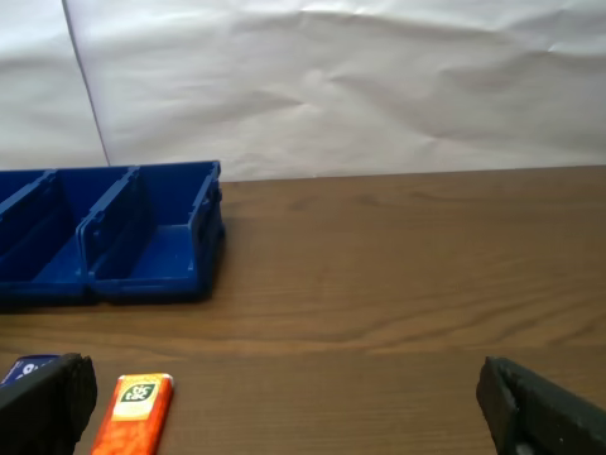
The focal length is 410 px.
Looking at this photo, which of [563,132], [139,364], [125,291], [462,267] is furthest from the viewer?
[563,132]

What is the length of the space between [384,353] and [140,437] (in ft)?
0.59

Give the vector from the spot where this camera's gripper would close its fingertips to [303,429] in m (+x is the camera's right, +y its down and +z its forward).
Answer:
(0.003, 0.098, 0.165)

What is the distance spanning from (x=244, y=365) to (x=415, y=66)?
408mm

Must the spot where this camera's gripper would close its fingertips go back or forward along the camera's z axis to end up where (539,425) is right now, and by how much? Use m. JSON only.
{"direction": "back", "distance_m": 0.020}

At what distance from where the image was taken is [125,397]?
0.870 ft

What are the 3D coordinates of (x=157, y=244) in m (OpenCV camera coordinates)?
(-0.163, 0.019, 0.458)

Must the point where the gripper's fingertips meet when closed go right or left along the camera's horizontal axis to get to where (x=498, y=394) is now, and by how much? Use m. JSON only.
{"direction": "right", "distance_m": 0.046}

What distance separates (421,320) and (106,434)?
0.24 m

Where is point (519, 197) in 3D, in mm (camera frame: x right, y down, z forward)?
(276, -38, 534)

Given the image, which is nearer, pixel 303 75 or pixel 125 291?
pixel 125 291

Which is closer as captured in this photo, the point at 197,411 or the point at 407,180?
the point at 197,411

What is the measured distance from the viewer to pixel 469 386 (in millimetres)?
289

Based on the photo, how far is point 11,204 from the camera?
0.38 metres

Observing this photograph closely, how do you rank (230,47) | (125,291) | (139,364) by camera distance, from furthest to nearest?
(230,47)
(125,291)
(139,364)

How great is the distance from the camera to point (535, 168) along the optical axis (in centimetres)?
60.5

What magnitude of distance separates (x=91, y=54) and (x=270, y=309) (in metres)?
0.39

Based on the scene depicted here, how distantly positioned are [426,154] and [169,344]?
1.366ft

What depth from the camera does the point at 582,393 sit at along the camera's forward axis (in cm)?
28.2

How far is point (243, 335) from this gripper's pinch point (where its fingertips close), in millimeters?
250

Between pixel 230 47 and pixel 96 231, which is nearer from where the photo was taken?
pixel 96 231

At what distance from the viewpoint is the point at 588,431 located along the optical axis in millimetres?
67

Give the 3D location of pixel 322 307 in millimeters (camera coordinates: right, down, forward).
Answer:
(17, 71, 364)

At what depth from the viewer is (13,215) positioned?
1.247 ft

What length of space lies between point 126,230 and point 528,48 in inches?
20.13

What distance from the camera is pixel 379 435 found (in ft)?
0.85

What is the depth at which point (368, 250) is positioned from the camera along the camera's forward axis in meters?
0.44
